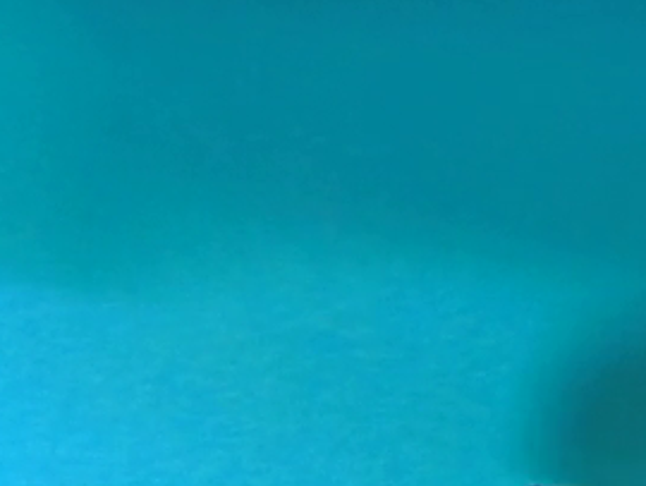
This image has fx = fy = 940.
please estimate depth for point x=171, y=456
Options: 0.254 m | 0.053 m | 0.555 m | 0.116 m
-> 0.116 m
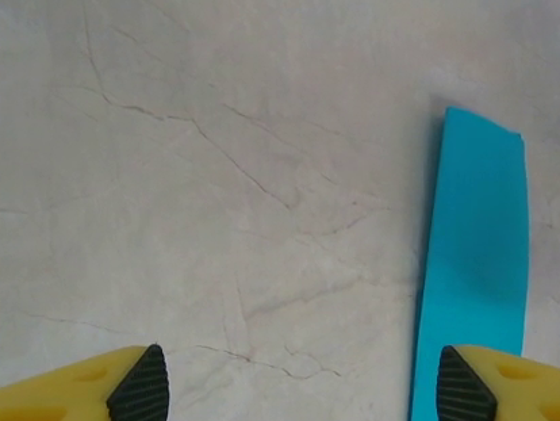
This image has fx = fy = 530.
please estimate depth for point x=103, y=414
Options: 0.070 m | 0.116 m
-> 0.070 m
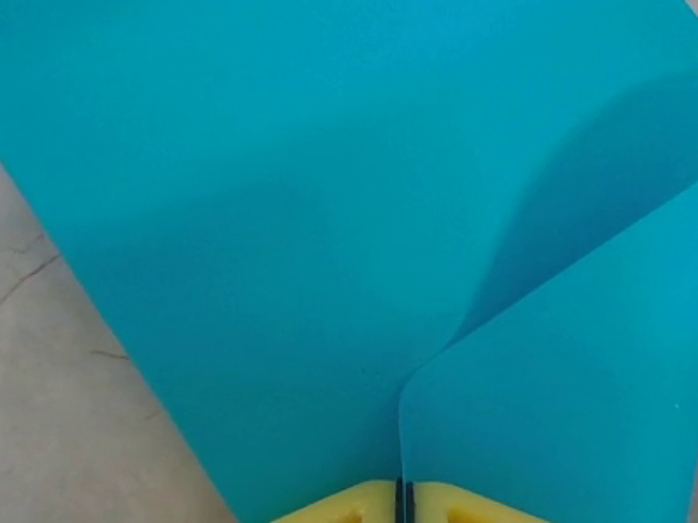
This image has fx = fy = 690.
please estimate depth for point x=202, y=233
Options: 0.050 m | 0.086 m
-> 0.086 m
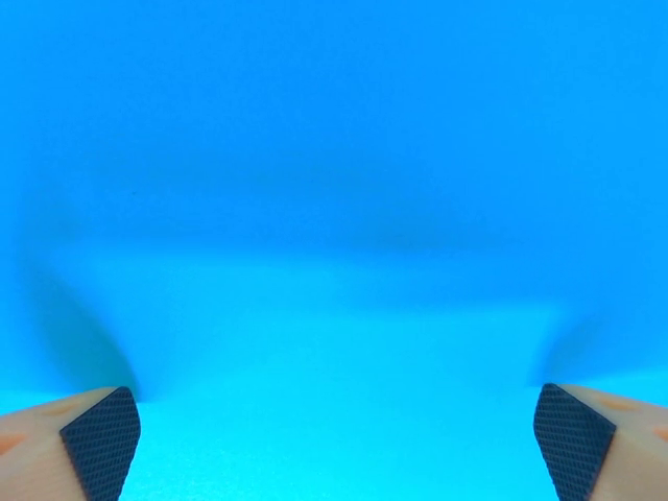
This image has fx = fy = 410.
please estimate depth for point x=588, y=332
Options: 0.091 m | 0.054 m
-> 0.091 m
